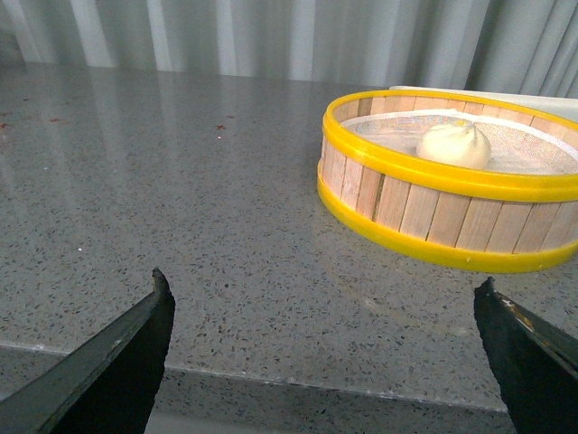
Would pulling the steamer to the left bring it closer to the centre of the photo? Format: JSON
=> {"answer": "yes"}
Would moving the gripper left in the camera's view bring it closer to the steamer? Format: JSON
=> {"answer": "no"}
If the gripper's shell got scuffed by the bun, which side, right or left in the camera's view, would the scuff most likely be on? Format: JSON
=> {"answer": "right"}
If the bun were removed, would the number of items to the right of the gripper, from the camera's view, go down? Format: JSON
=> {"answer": "yes"}
